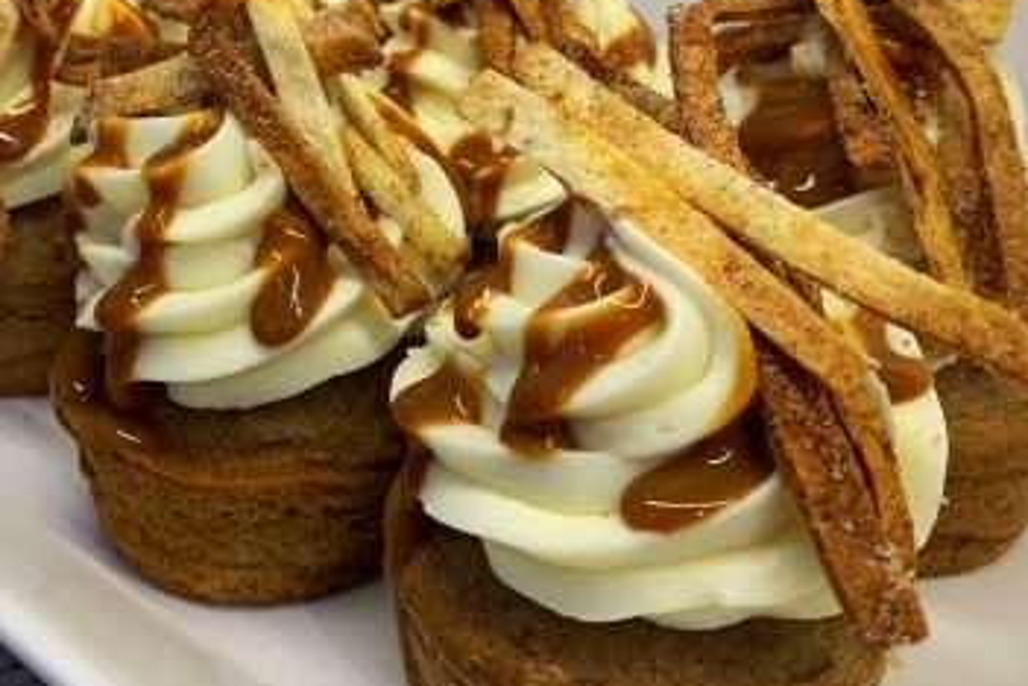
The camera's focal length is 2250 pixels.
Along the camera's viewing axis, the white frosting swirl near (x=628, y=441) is 28.2 centimeters out.
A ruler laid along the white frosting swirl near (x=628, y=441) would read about 6.9 centimeters.
